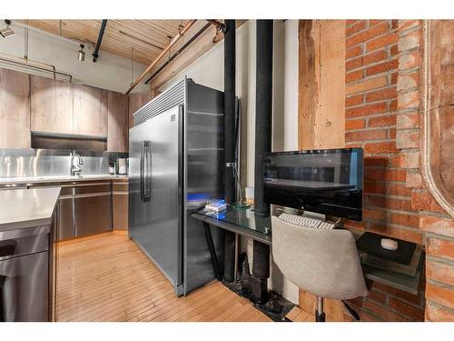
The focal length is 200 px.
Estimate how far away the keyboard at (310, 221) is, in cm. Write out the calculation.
Edge pixels: (278, 217), (335, 227)
Actual size ≈ 40.0 cm
Size in pixels = √((335 − 278)² + (227 − 217)²) = 58 px
Depth = focal length × actual size / size in pixels = 200 × 40.0 / 58 = 137.9 cm
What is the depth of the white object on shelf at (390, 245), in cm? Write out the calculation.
Edge pixels: (380, 242), (398, 246)
Actual size ≈ 10.0 cm
Size in pixels = √((398 − 380)² + (246 − 242)²) = 18 px
Depth = focal length × actual size / size in pixels = 200 × 10.0 / 18 = 111.1 cm
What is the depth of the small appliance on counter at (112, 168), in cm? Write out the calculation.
Edge pixels: (112, 161), (112, 174)
Actual size ≈ 26.7 cm
Size in pixels = 174 − 161 = 13 px
Depth = focal length × actual size / size in pixels = 200 × 26.7 / 13 = 410.8 cm
